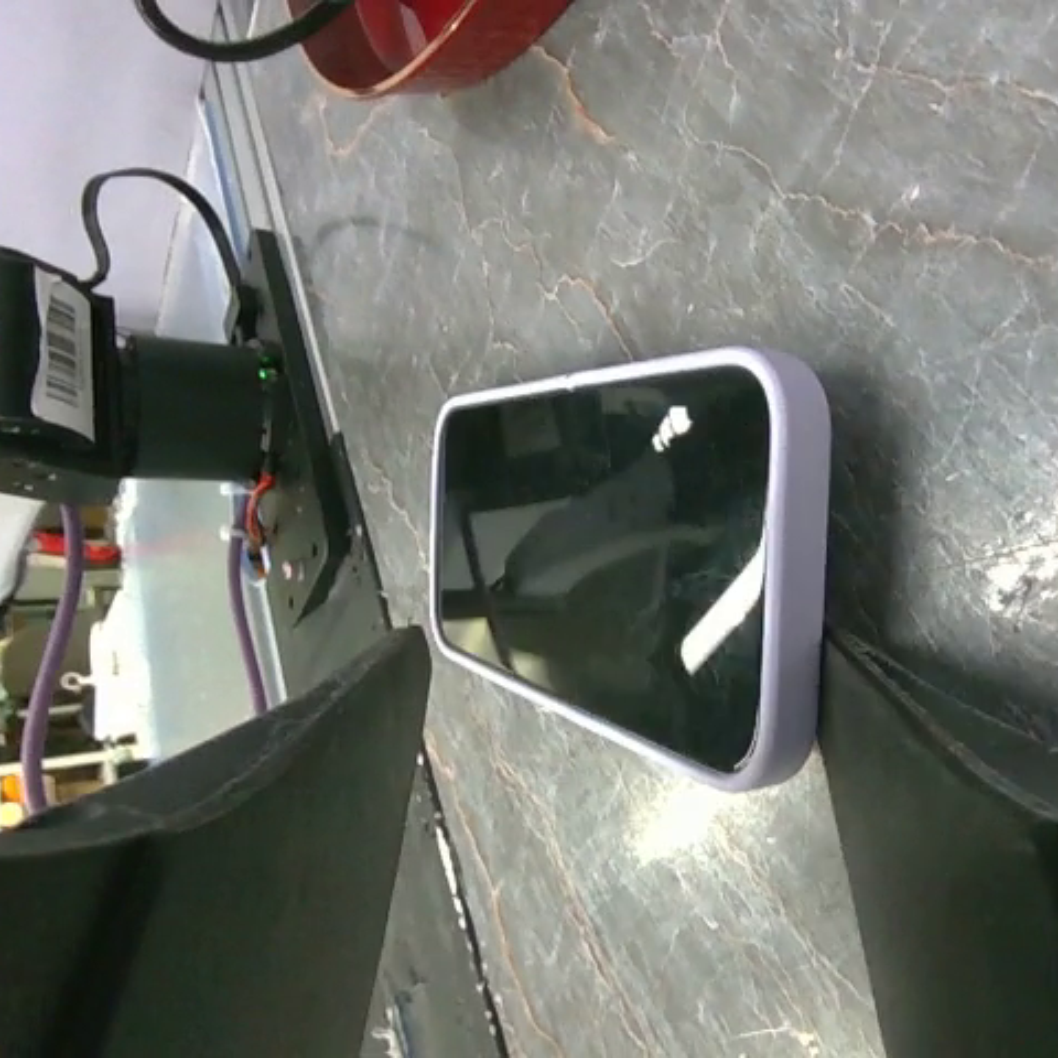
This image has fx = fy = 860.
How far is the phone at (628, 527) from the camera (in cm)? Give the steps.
Real size: about 7.5 cm
Endpoints: (619, 741), (636, 364)
Apparent size = sqrt((636 - 619)^2 + (741 - 364)^2) = 377 px
Distance = focal length * real size / apparent size = 860 * 7.5 / 377 = 17.1 cm
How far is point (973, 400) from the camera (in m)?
0.13
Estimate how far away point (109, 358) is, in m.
0.34
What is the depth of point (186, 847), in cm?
7.1
